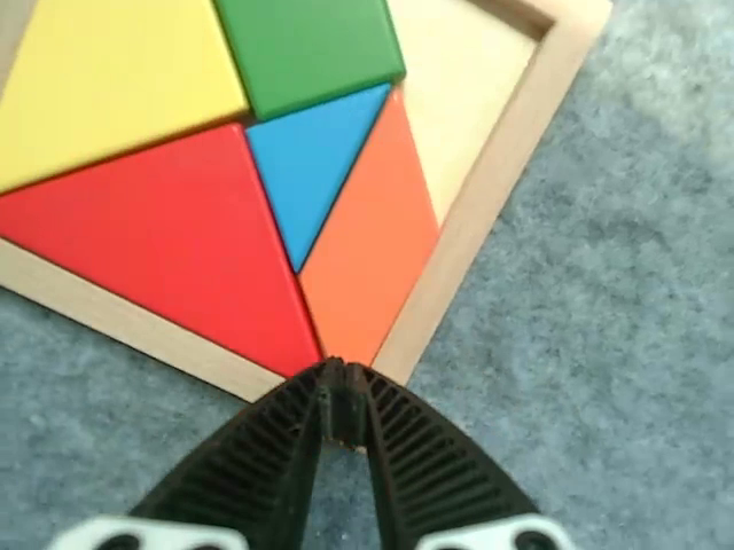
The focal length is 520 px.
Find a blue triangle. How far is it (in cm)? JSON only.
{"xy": [306, 149], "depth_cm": 11.8}
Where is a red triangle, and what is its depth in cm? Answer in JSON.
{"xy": [166, 226], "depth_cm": 12.1}
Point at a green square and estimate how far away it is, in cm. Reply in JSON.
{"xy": [304, 52], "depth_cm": 11.4}
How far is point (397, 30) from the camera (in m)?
0.12
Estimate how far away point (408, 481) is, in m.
0.09
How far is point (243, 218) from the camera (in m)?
0.12
